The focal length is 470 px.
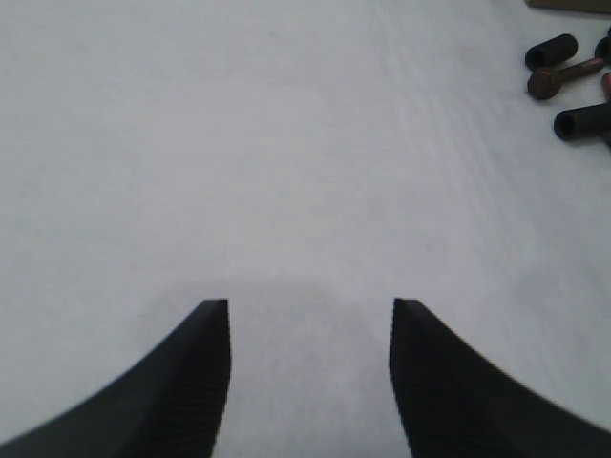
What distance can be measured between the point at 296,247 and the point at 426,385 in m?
0.13

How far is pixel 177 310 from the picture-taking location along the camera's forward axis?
19.2cm

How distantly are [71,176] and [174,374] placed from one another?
0.17 m

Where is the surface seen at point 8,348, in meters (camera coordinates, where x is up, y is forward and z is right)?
(-0.052, 0.175, -0.110)

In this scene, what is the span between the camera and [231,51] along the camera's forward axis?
0.29 metres

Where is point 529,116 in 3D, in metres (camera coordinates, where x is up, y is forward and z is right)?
(0.057, 0.297, 0.139)

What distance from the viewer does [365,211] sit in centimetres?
23.6

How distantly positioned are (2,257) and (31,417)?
0.07 m

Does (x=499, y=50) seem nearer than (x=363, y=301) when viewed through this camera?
No

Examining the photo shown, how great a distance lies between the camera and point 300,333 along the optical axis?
0.19m

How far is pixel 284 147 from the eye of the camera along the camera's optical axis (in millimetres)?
253

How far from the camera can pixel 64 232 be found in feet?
0.68

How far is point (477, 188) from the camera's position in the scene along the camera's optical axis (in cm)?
25.6

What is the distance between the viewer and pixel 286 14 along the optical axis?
0.33 m

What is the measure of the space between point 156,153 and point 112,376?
110 millimetres

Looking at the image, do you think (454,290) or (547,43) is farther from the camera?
(547,43)

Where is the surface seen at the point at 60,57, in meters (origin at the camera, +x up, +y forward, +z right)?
(0.085, 0.269, -0.139)

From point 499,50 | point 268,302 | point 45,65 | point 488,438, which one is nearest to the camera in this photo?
point 488,438

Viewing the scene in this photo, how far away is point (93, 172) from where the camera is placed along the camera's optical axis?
0.23 m

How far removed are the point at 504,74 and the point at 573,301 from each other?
16.5 cm

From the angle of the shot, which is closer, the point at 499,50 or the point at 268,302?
the point at 268,302

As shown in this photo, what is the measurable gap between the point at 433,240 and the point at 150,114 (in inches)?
6.37

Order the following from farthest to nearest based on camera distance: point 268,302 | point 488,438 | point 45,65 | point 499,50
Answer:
point 499,50
point 45,65
point 268,302
point 488,438
